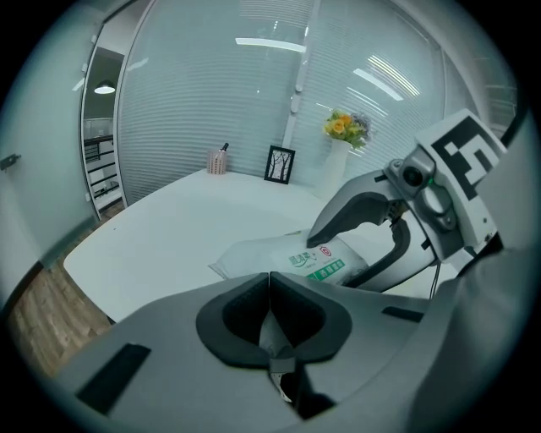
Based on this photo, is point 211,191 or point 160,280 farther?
point 211,191

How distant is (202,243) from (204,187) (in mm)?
243

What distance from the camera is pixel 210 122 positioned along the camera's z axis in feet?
1.591

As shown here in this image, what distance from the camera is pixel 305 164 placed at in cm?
56.9

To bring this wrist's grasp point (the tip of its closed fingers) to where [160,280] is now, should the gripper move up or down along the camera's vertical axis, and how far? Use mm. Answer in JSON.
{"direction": "down", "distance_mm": 26}

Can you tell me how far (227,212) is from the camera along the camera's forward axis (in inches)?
10.60

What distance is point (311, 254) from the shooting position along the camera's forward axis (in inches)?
5.39

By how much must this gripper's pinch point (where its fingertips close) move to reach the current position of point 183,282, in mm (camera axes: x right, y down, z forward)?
(-108, 27, 12)

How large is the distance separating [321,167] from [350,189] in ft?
1.718

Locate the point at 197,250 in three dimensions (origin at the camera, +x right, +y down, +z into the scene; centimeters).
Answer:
(-10.3, 5.4, 16.7)

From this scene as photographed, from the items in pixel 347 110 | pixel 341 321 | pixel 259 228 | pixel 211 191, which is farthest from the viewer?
pixel 347 110

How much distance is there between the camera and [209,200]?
30.2 cm

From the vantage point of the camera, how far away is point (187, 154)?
550mm

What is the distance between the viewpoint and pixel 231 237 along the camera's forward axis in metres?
0.206

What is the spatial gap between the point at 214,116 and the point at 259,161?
30.2cm

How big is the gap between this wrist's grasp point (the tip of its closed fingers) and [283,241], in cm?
4.5

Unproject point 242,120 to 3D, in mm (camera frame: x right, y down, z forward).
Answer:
(-117, -417, 487)

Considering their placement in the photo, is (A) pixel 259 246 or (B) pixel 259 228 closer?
(A) pixel 259 246

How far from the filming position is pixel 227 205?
0.975 ft

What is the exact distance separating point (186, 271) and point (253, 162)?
0.545 m

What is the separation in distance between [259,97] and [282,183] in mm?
405

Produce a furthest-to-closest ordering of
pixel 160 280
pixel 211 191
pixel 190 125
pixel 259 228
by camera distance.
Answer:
pixel 190 125 → pixel 211 191 → pixel 259 228 → pixel 160 280

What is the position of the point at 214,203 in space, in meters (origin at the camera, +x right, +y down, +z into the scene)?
(-0.131, -0.025, 0.292)

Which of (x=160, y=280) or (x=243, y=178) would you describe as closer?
(x=160, y=280)

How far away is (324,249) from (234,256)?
10.7 centimetres

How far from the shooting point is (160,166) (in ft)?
1.871

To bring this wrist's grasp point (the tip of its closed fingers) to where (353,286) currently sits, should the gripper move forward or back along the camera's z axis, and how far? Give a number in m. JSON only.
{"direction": "back", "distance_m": 0.018}
